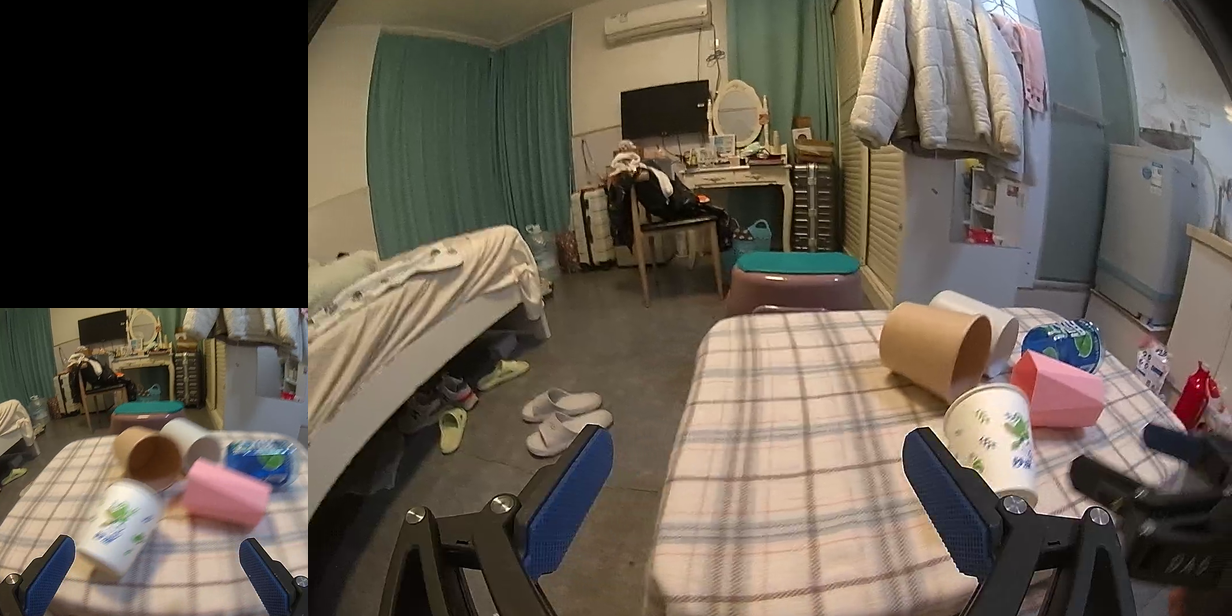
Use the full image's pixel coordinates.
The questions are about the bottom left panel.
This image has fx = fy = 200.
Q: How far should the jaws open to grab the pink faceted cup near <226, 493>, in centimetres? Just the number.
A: 6.2
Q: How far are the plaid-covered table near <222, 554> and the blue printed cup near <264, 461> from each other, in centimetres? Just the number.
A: 13.8
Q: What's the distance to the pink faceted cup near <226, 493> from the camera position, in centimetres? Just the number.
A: 20.6
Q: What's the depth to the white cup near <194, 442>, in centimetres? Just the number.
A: 27.8
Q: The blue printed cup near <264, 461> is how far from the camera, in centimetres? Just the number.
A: 24.3
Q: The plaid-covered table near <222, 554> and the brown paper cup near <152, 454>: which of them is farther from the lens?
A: brown paper cup
